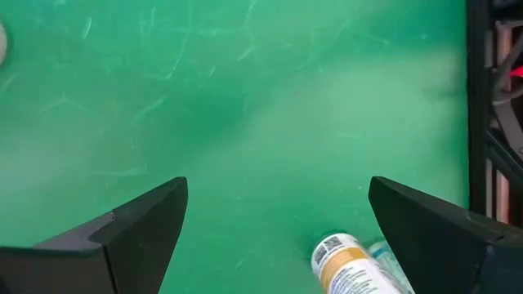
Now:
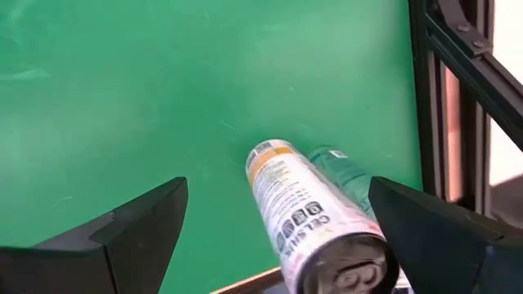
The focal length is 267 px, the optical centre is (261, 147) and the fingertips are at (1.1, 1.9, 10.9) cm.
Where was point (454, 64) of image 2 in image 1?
[508, 171]
